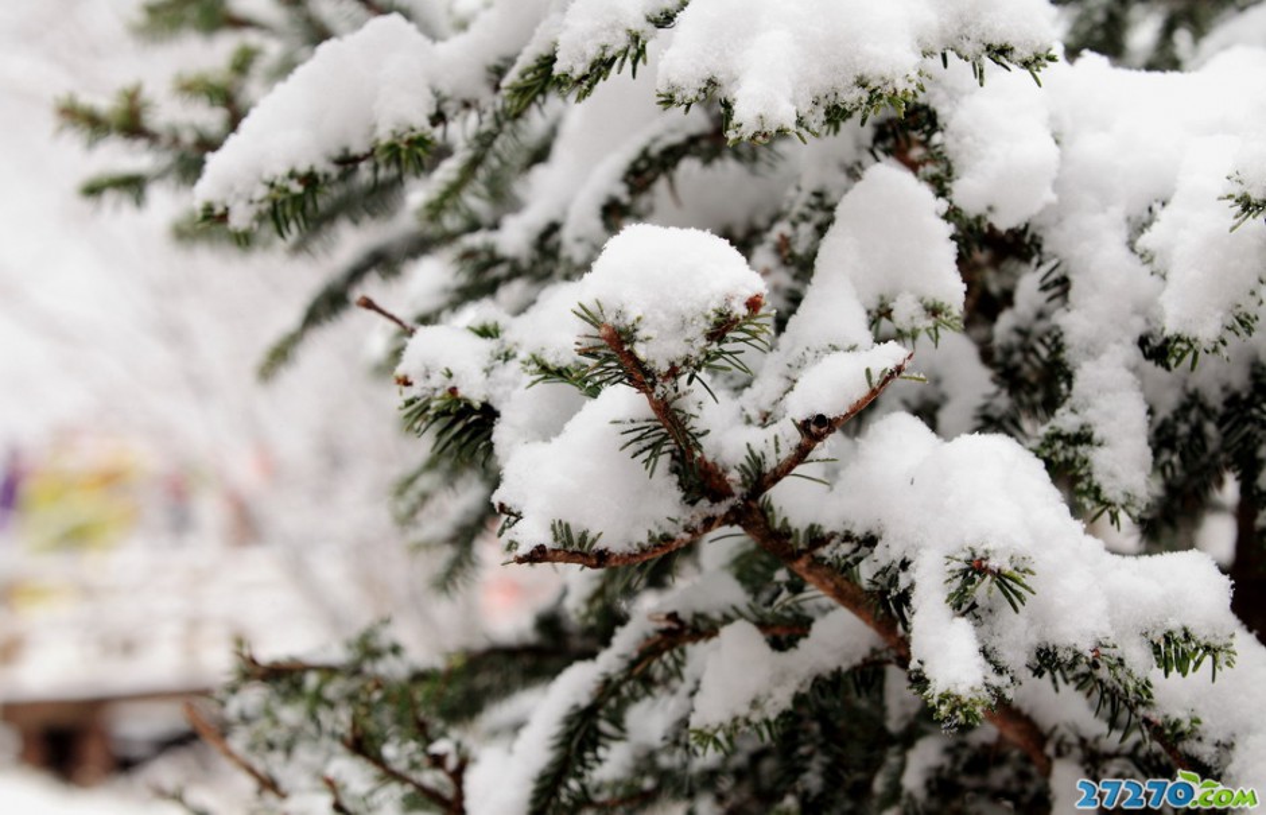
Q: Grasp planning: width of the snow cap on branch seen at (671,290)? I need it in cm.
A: About 7.0 centimetres.
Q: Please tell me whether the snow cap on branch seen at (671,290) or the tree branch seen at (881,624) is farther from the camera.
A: It would be the tree branch.
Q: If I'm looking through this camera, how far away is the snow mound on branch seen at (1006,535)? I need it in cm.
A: I'd estimate 45.7 centimetres.
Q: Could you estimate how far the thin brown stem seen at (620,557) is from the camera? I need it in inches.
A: 18.8 inches or so.
